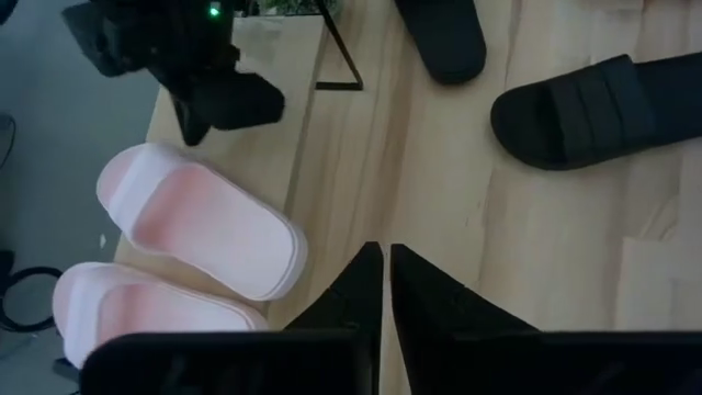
Operator: In the camera view, which side of the black slide located at [576, 120], right or left, faces toward the gripper?
Robot: Left
Operator: Which side edge of the frame is the pink slide located at [187, 215] closest to: left or right?
Robot: Left
Operator: If the items were numbered upward starting from the bottom of the picture, which of the pink slide located at [187, 215] or the black slide located at [576, 120] gets the smaller number?
Robot: The pink slide
Operator: If I drag the black slide located at [576, 120] straight away from the pink slide located at [187, 215], which way does it move in the image, left or right?
Robot: Right
